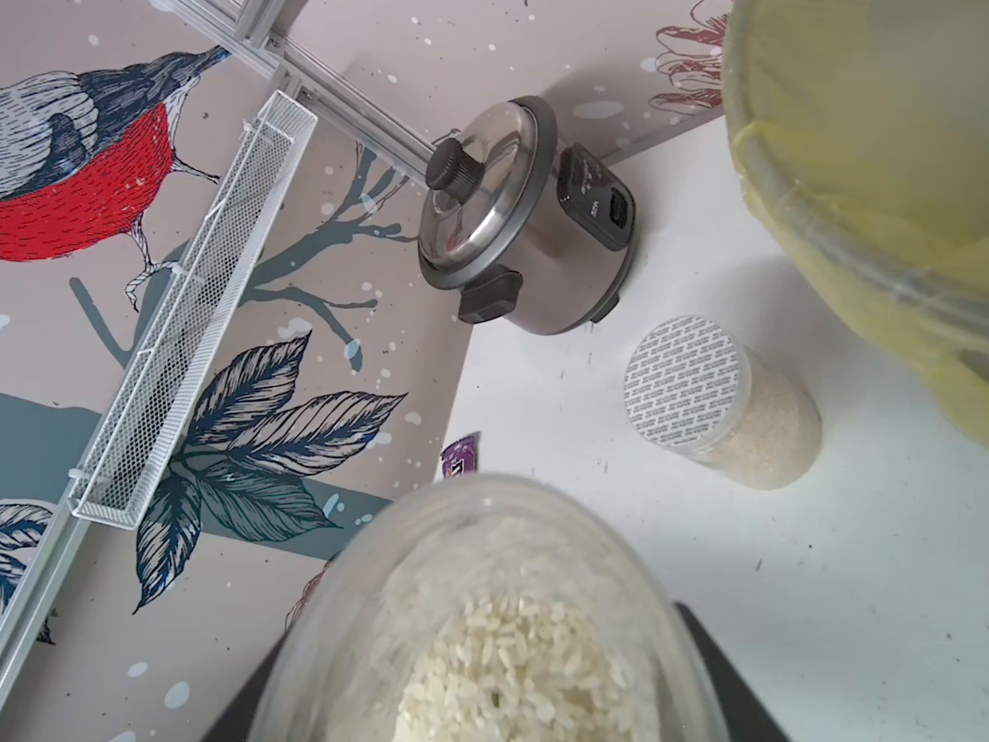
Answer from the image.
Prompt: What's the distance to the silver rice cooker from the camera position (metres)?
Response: 0.492 metres

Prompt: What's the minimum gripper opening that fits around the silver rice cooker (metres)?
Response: 0.233 metres

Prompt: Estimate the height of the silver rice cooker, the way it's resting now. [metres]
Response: 0.217 metres

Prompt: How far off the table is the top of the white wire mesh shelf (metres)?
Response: 0.359 metres

